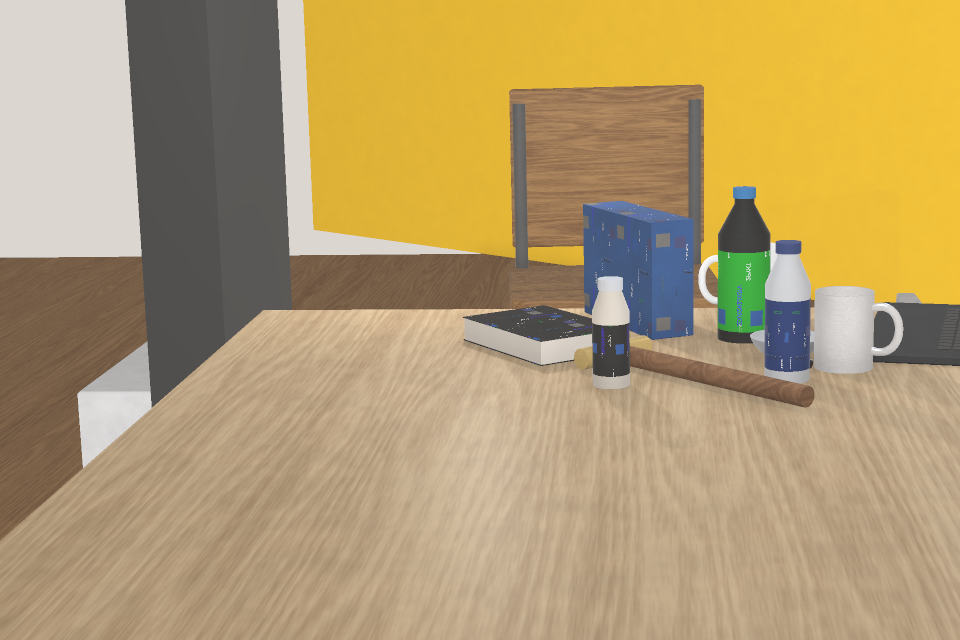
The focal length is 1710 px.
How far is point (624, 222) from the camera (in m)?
2.324
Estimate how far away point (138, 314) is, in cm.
573.7
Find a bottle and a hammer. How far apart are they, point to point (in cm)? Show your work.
Bottle: pixel (787, 316), depth ≈ 200.8 cm
Hammer: pixel (707, 374), depth ≈ 201.2 cm
Difference across the image ≈ 11.6 cm
Depth difference = 201.2 - 200.8 = 0.4 cm
Straight-line distance = √(difference across the image² + depth difference²) = √(11.6² + 0.4²) = 11.6 cm
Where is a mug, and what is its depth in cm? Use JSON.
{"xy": [849, 329], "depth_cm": 205.6}
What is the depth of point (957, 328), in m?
2.248
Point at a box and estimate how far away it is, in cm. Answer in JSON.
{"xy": [642, 264], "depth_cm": 228.6}
